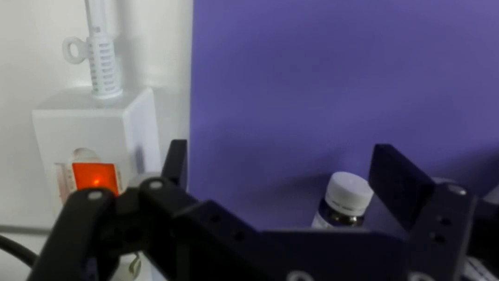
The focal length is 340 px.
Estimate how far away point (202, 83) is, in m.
0.182
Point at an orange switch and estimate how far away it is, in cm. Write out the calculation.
Pixel: (94, 174)
Edges: (75, 179), (116, 179)
Size in pixels = 116 − 75 = 41 px
Real size ≈ 2.1 cm
Distance from the camera = focal length × real size ÷ size in pixels = 340 × 2.1 ÷ 41 = 17.4 cm
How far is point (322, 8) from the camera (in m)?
0.162
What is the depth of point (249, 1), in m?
0.164
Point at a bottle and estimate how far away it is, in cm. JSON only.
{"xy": [348, 195], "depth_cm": 17.6}
